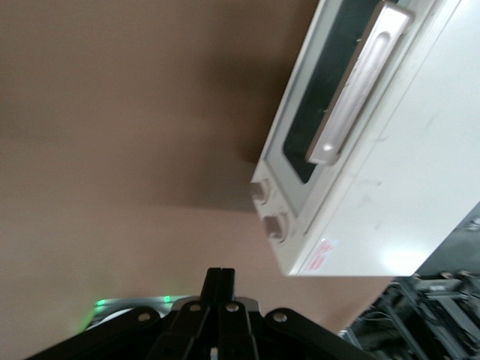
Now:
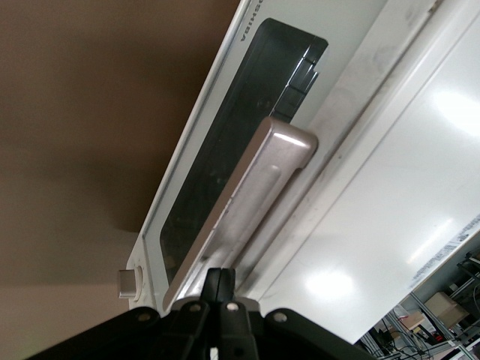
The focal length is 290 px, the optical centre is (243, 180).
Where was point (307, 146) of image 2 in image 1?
[408, 17]
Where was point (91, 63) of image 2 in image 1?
[231, 22]
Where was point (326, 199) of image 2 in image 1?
[424, 50]
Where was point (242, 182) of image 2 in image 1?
[366, 46]
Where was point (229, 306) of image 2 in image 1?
on the gripper
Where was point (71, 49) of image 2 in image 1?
[220, 13]
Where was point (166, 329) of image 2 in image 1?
on the gripper
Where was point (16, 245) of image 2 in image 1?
[177, 170]
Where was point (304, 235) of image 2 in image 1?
[409, 81]
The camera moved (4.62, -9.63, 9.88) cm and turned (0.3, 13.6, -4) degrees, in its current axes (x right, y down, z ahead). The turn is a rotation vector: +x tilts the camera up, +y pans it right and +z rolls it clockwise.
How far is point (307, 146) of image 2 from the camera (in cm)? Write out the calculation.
Match in image 1: (408, 17)
Lens distortion: small
Without the rotation = (408, 17) rotated by (-0.3, -13.6, 4) degrees = (335, 43)
Shift in y = 43 − 146 = -103 px
Pixels from centre = 43 − 180 = -137 px
Depth = (focal length × move down − pixels from centre × move ahead) / shift = (290 × (-9.63) − (-137) × 9.88) / (-103) = (-2792.7 − (-1353.56)) / (-103) = -1439.14 / (-103) = 14.0 cm
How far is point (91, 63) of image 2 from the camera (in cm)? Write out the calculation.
Match in image 1: (231, 22)
Lens distortion: small
Without the rotation = (231, 22) rotated by (-0.3, -13.6, 4) degrees = (172, 16)
Shift in x = 172 − 91 = 81 px
Pixels from centre = 172 − 243 = -71 px
Depth = (focal length × move right − pixels from centre × move ahead) / shift = (290 × 4.62 − (-71) × 9.88) / 81 = (1339.8 − (-701.48)) / 81 = 2041.28 / 81 = 25.2 cm
